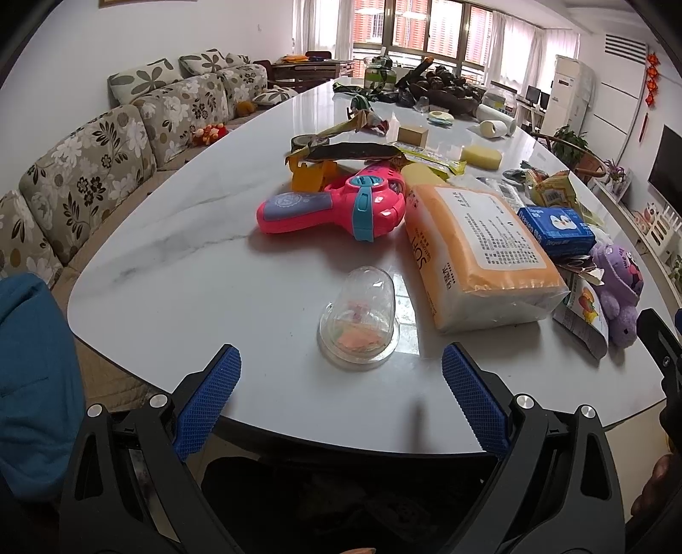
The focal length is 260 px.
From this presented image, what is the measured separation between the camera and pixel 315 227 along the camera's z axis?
0.666 ft

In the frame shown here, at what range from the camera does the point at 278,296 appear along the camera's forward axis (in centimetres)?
15.7

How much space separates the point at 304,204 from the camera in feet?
0.593

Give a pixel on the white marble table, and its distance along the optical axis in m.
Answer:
[205, 264], 0.172 m

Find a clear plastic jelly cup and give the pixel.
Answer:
(359, 323)

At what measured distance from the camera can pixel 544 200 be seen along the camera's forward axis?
0.742 ft

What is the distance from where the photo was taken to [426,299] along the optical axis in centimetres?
16.0

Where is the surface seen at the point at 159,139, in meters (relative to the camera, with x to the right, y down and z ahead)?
(-0.983, -0.750, 1.019)

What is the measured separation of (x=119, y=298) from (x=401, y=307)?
0.205 m

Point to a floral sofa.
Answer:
[85,179]

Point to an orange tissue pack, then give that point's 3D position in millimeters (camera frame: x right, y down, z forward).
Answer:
[473,252], at (73, -15, 133)

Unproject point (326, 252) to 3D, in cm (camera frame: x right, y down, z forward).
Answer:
(-1.0, -1.8, 18.3)

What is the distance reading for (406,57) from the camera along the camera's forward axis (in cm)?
306.9

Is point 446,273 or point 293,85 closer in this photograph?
point 446,273

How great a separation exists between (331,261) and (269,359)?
0.079m

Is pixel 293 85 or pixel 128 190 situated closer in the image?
pixel 128 190

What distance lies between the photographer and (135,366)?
0.378ft

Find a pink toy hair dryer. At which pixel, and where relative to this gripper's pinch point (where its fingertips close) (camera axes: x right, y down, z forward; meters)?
(341, 207), offset (0.000, -0.083, 0.043)

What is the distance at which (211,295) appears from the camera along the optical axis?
0.155m

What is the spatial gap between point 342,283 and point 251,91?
238.2cm

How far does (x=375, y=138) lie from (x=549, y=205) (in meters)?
0.258

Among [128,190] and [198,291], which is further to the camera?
[128,190]
